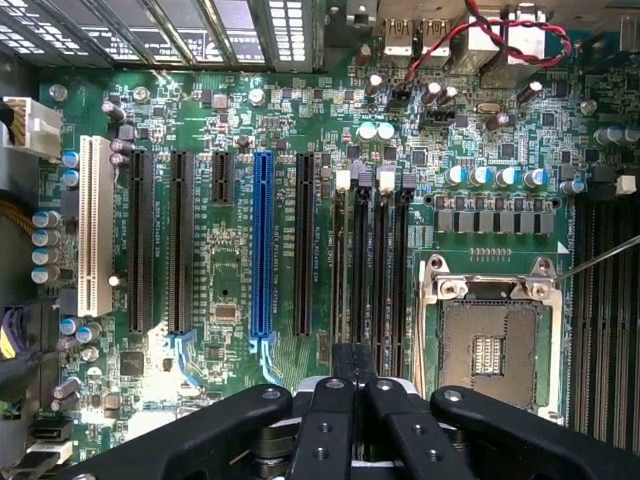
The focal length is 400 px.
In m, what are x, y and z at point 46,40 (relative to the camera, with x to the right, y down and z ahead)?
(-0.119, -0.089, 0.169)

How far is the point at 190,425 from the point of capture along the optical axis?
0.09 meters

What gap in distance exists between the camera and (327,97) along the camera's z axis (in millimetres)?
197

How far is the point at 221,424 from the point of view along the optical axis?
0.09 metres

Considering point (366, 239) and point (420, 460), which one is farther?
point (366, 239)

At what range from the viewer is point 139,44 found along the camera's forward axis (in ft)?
0.58

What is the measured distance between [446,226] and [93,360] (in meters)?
0.19

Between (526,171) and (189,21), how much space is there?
0.18m

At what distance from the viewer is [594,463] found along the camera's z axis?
7.5 centimetres

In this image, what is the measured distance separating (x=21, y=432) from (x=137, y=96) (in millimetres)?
173

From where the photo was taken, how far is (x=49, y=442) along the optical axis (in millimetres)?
192

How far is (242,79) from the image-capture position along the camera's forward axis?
19.6 cm

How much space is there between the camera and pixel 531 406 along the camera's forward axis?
20.0 cm

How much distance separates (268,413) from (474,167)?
0.16m

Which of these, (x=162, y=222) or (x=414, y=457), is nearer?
(x=414, y=457)

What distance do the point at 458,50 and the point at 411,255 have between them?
9.9 cm

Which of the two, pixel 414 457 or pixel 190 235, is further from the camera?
pixel 190 235

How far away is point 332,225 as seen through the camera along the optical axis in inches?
7.79

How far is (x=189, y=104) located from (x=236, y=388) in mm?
144

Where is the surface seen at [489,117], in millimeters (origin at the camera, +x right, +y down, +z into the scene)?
(86, -65, 198)

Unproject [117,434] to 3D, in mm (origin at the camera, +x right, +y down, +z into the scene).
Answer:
(-102, 96, 197)
